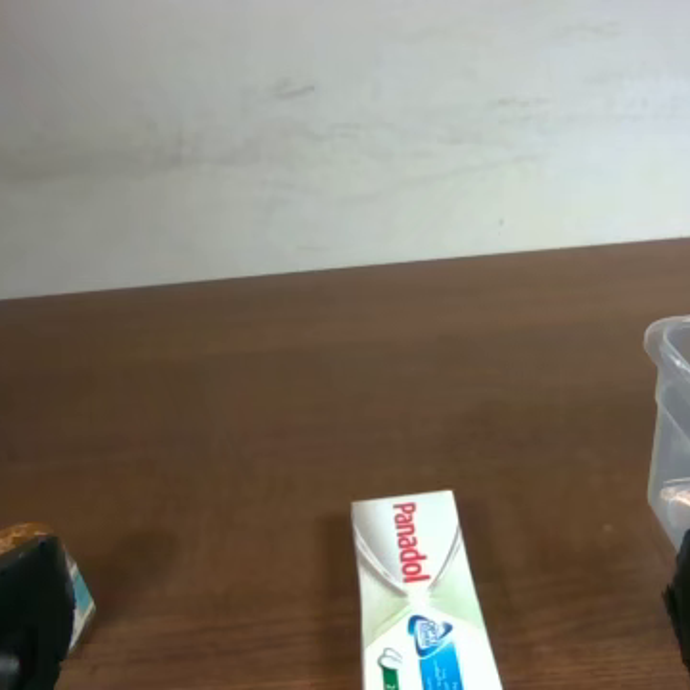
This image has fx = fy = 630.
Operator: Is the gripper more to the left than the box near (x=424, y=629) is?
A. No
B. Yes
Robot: B. Yes
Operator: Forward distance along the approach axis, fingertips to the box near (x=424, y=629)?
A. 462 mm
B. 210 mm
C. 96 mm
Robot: C. 96 mm
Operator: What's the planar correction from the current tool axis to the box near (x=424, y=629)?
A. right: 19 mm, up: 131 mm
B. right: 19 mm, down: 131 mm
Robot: B. right: 19 mm, down: 131 mm
